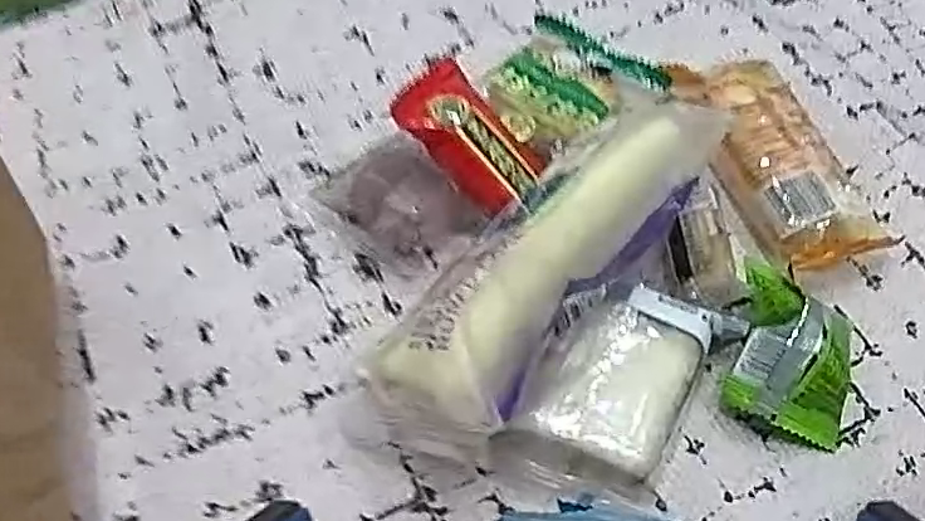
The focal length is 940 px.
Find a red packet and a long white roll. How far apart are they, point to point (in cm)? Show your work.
Red packet: pixel (469, 137), depth ≈ 29.6 cm
Long white roll: pixel (544, 257), depth ≈ 25.6 cm
Offset across the image ≈ 4.7 cm
Depth offset = 29.6 − 25.6 = 4.0 cm
Total distance = √(offset across the image² + depth offset²) = √(4.7² + 4.0²) = 6.2 cm
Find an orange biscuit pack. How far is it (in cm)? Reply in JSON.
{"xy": [786, 181], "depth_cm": 32.8}
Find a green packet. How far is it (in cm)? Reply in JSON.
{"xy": [786, 363], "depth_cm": 27.9}
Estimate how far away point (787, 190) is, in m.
0.33
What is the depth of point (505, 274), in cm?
24.8
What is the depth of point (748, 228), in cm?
34.3
